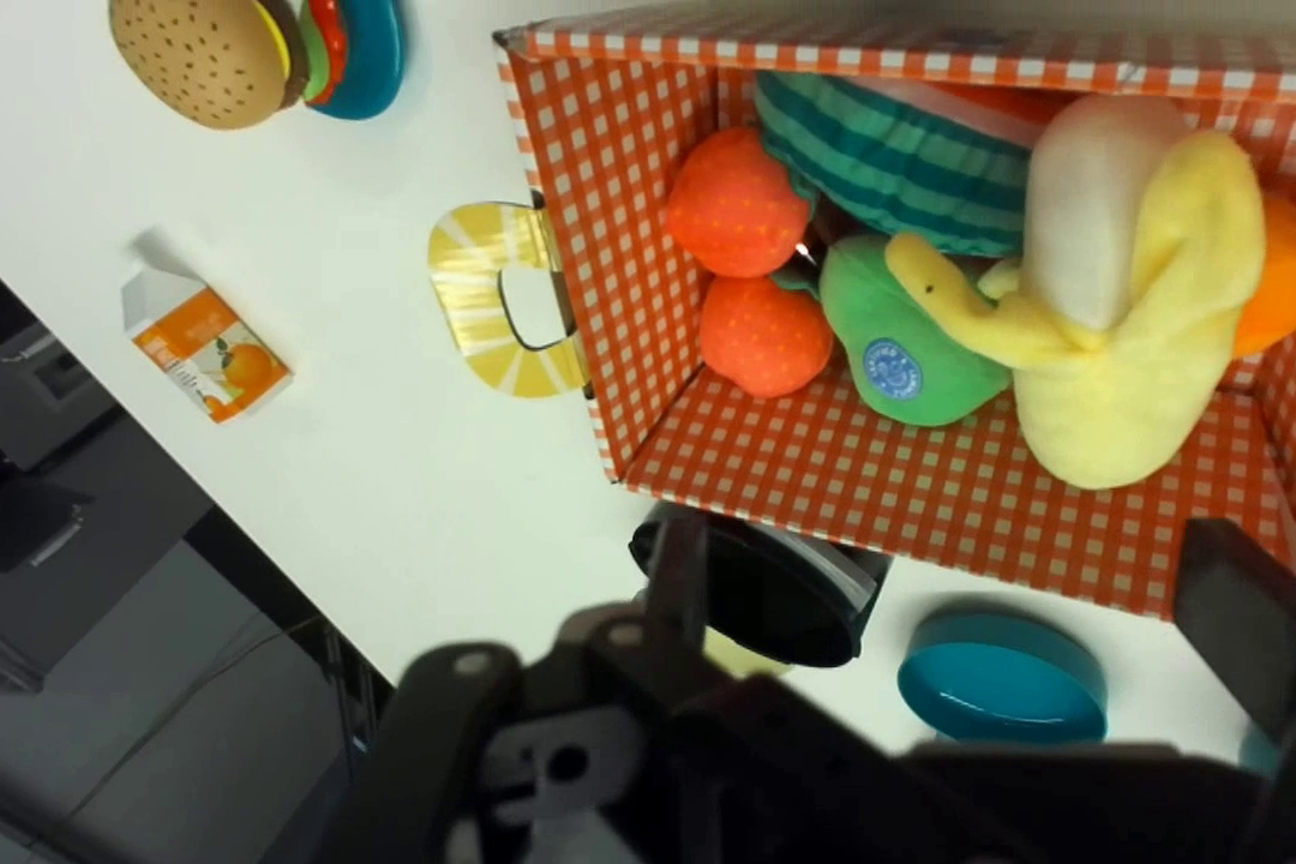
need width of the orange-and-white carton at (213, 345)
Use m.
0.054 m
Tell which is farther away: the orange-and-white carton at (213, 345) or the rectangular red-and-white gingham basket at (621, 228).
the orange-and-white carton
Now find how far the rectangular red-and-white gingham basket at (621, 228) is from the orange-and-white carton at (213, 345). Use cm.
36.8 cm
